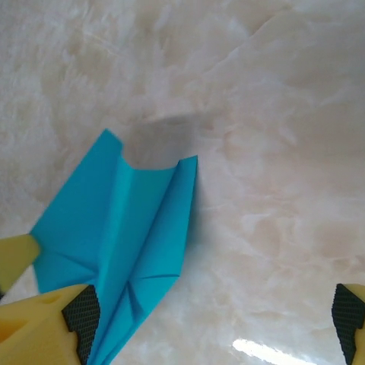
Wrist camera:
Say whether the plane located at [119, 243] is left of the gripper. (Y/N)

Y.

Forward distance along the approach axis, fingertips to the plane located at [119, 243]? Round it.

11 cm.

